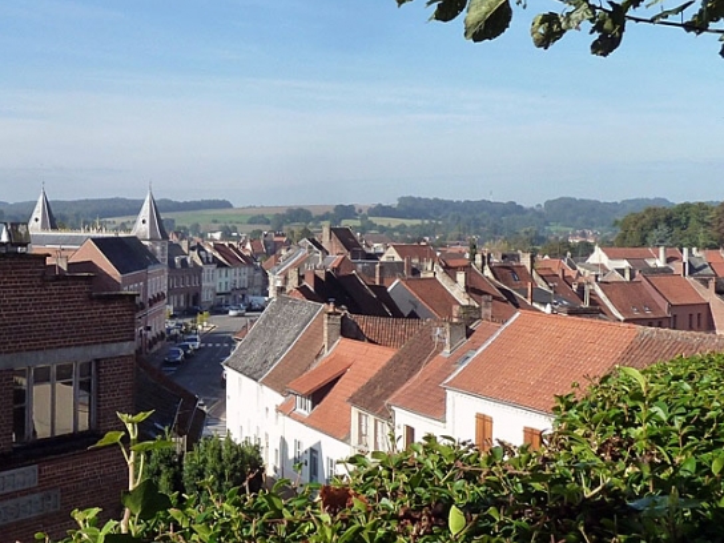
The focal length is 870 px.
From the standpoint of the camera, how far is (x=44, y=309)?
544 inches

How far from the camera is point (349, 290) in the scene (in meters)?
43.1

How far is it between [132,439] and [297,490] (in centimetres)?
68

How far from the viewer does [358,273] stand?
51018 millimetres

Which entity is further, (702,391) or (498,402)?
(498,402)

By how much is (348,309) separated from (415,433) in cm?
1845

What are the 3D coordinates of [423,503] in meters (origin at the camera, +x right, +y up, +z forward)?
(0.23, -0.87, 3.30)

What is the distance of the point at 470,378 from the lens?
21.1 m

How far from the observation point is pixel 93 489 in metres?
14.5

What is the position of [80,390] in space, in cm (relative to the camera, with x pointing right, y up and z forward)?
(-473, -200, 1457)

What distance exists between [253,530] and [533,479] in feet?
3.55

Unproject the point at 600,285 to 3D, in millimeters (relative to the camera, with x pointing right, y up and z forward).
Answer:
(16387, -959, 60510)

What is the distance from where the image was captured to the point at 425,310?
4510 cm

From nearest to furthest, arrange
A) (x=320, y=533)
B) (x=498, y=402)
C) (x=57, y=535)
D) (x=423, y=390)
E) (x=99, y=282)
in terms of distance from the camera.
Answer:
(x=320, y=533)
(x=57, y=535)
(x=498, y=402)
(x=423, y=390)
(x=99, y=282)

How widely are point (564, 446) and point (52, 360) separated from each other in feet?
37.3

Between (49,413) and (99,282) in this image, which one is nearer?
(49,413)

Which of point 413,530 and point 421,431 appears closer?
point 413,530

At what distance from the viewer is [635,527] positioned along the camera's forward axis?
2.91 meters

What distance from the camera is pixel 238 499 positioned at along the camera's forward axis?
332 cm

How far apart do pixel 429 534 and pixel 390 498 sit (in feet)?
1.46

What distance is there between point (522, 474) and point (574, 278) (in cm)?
7390

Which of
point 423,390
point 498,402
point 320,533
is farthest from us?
point 423,390

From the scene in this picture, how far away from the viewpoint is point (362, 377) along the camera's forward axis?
2830 cm
